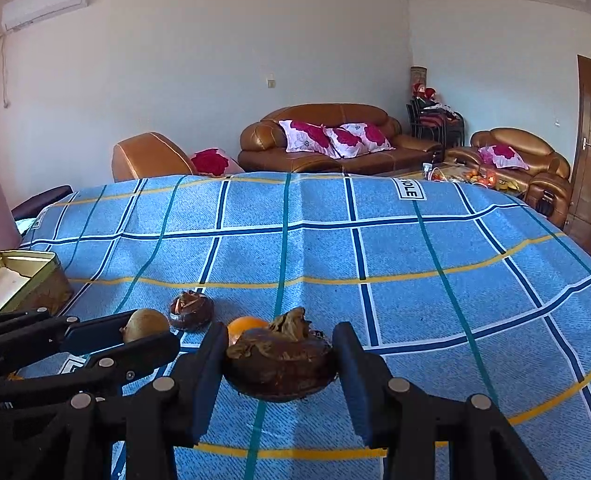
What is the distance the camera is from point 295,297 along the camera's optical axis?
242 mm

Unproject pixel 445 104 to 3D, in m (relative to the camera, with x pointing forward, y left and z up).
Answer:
(3.413, -2.187, 1.978)

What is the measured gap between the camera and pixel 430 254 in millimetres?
270

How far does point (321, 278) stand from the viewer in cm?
26.3

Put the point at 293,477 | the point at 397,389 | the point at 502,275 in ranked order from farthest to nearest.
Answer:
the point at 502,275
the point at 293,477
the point at 397,389

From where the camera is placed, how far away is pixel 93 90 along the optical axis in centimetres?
169.7

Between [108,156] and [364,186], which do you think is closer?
[364,186]

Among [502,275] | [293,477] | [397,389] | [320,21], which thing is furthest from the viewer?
[320,21]

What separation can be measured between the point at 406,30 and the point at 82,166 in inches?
178.57

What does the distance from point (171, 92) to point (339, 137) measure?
1548mm

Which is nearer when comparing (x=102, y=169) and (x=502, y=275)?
(x=502, y=275)

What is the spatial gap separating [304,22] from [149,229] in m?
3.218

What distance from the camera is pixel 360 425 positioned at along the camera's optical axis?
6.9 centimetres

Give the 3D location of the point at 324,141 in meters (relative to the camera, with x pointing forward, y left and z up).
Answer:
(2.369, -0.259, 0.843)

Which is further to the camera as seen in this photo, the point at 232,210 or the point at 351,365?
the point at 232,210

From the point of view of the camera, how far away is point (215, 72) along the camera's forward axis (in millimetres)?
2253

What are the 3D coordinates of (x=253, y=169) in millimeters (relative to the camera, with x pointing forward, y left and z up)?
(2356, 349, 595)

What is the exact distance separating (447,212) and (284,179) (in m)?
0.210

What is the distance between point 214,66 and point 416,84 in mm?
2800

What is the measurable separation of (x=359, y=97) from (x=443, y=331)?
3.632m

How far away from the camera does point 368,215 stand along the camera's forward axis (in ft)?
1.045

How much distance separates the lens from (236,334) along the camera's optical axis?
179 mm

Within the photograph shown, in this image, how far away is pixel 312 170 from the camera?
210.4 cm
